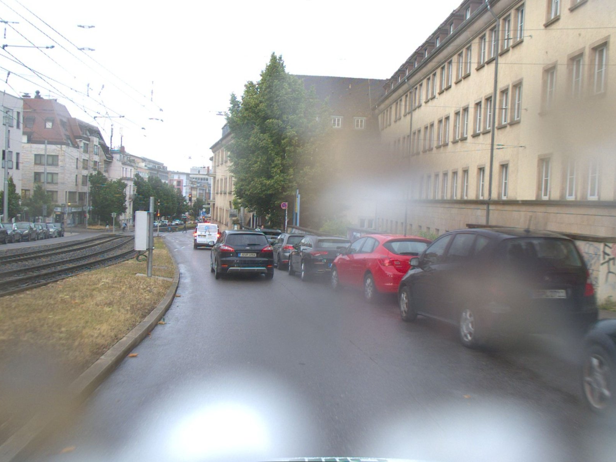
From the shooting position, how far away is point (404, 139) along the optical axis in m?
59.8

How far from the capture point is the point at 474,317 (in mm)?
8282

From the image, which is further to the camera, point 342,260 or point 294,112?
point 294,112

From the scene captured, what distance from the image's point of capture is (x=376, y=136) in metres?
72.6

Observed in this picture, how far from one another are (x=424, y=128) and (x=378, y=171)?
2174 centimetres

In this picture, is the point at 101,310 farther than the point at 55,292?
No

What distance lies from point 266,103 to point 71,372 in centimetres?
4805

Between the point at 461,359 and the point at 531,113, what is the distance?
81.8 ft

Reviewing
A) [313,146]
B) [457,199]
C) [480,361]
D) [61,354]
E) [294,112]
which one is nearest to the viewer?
[61,354]

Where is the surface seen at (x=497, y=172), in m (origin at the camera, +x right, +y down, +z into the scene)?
(10.42, -3.04, 34.09)

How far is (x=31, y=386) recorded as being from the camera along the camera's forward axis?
5.38 meters

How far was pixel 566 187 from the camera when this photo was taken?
2639cm

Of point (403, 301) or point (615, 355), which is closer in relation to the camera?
point (615, 355)

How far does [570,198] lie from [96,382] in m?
24.2

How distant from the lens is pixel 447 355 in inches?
307

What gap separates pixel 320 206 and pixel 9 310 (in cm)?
3959

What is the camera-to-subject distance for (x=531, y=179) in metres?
29.9

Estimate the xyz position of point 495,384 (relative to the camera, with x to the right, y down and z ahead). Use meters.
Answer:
(1.93, 1.51, 6.44)

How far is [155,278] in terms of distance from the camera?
16.2m

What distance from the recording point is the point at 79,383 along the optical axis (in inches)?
228

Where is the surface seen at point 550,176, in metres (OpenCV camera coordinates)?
(10.87, -2.31, 27.86)

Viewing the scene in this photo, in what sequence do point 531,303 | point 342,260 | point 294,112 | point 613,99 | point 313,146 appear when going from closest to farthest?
point 531,303 < point 342,260 < point 613,99 < point 313,146 < point 294,112

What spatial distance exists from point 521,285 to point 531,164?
76.5 feet
